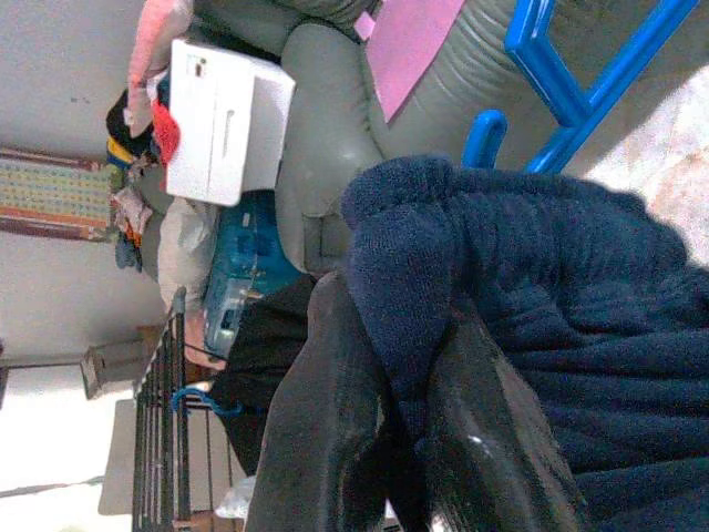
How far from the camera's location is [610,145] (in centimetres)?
94.2

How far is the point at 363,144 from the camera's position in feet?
3.09

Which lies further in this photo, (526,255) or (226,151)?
(226,151)

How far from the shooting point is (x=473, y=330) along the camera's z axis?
0.226 ft

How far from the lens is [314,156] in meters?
0.98

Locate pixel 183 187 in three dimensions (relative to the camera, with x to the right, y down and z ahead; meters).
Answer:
(-0.436, -0.196, 1.122)

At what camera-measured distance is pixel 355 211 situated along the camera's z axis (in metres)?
0.07

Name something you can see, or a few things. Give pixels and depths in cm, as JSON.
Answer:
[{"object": "navy knit cloth", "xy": [531, 288], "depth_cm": 9.6}]

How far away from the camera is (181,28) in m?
1.09

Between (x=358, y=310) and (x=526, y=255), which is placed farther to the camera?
(x=526, y=255)

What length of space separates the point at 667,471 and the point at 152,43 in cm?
125.7

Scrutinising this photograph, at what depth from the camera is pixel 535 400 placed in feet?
0.20

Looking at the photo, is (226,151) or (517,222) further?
(226,151)

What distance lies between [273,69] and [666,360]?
122.7 centimetres

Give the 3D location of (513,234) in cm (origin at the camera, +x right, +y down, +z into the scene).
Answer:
(3.3, -0.7, 9.5)

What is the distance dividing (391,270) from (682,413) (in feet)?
0.24

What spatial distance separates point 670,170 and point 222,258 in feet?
3.49

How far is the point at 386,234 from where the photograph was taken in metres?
0.07
